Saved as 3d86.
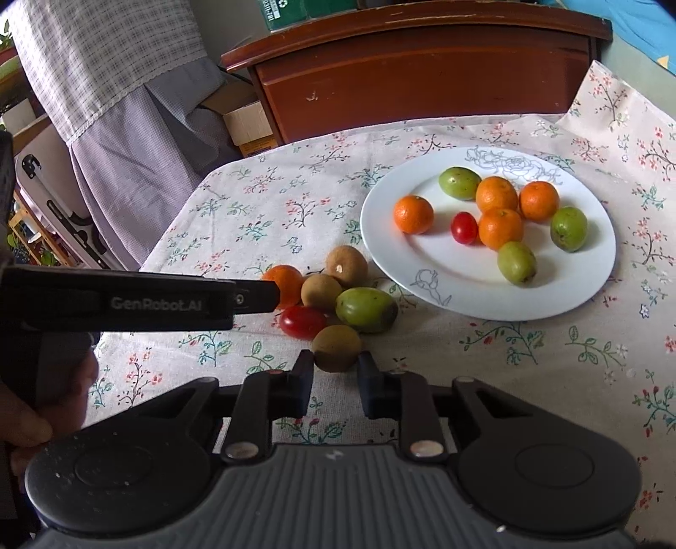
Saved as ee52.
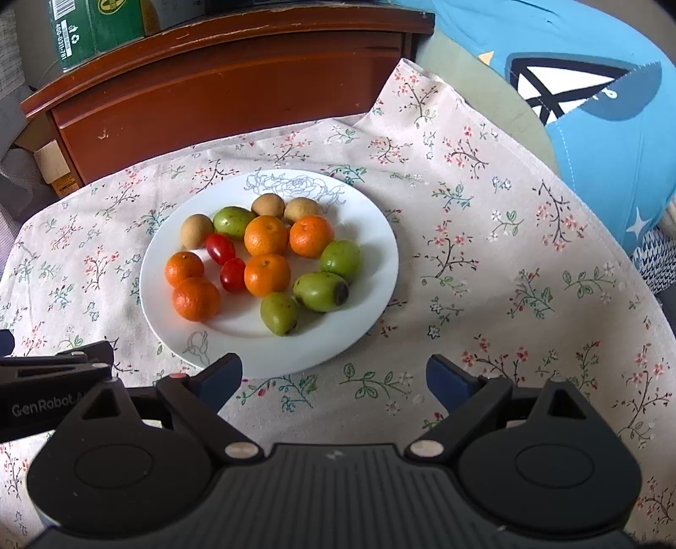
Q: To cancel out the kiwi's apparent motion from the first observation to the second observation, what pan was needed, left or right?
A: left
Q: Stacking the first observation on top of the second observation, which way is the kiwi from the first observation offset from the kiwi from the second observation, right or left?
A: right
